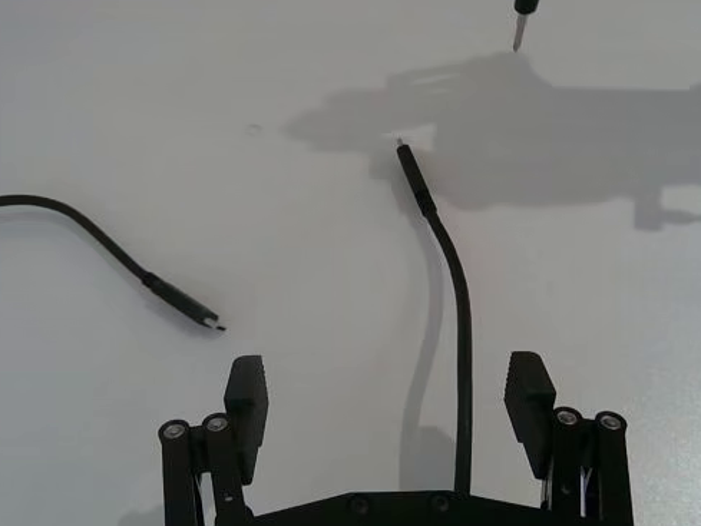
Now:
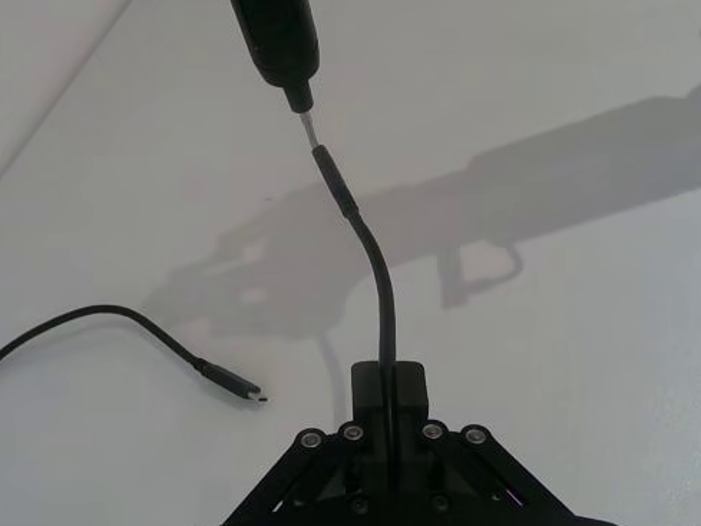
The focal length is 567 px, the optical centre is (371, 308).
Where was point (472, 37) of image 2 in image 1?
out of view
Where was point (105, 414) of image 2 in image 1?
[26, 320]
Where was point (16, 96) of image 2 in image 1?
out of view
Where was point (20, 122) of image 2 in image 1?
out of view
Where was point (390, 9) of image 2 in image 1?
out of view
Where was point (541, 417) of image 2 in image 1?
hidden
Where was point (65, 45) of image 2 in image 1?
out of view
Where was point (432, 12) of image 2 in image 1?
out of view
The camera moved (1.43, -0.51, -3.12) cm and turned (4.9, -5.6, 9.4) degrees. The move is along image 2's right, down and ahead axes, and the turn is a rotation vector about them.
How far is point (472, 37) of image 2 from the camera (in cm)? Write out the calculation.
In image 1: out of view, so can't triangulate
Depth by eye ≈ 38.4 cm
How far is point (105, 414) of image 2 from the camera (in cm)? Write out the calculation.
In image 1: (26, 320)
Lens distortion: small
Without the rotation = (26, 320) rotated by (-4.9, 5.6, -9.4) degrees = (105, 416)
Shift in y = 416 − 414 = 2 px, too small to triangulate
Depth by eye ≈ 24.9 cm
